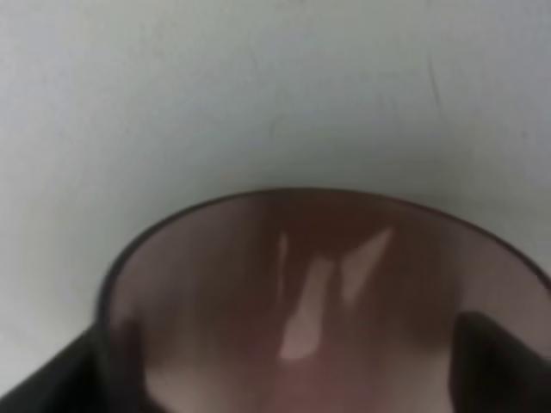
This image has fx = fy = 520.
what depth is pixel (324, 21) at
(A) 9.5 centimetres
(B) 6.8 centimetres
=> A
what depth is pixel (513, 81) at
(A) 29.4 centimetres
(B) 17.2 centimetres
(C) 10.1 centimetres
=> C
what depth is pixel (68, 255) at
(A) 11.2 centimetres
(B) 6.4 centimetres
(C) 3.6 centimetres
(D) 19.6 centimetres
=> A
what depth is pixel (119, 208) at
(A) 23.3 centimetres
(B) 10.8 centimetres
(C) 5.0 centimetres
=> B
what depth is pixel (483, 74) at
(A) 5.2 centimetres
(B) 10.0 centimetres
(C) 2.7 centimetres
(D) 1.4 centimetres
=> B
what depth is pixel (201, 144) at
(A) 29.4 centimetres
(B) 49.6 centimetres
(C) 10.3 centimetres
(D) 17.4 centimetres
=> C
